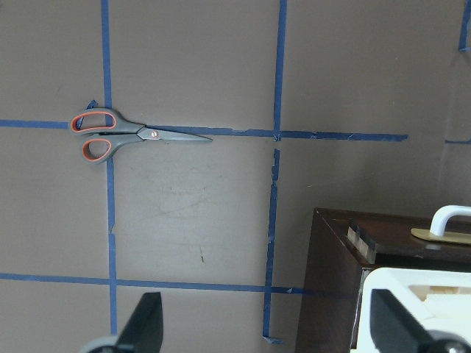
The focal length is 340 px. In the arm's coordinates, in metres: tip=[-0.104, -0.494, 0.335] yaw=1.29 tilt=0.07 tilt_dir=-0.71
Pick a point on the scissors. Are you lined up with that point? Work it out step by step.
Scissors: at (136, 134)
Where the gripper would land: (252, 178)
Offset right in the image ≈ -0.166 m
Offset up in the image ≈ 0.066 m
Image right, in the arm's axes = (cos(yaw), sin(yaw)) = (cos(1.29), sin(1.29)) = (0.277, 0.961)
Image up, in the arm's axes = (-sin(yaw), cos(yaw)) = (-0.961, 0.277)
Move = offset right × image right + offset up × image up = -0.166 × (0.277, 0.961) + 0.066 × (-0.961, 0.277) = (-0.109, -0.141) m
New position = tip + move = (-0.104, -0.494) + (-0.109, -0.141) = (-0.213, -0.635) m
Length of the move = √((-0.109)² + (-0.141)²) = 0.178 m
Lined up (within 0.02 m)? 0.178 ≥ 0.02, so no
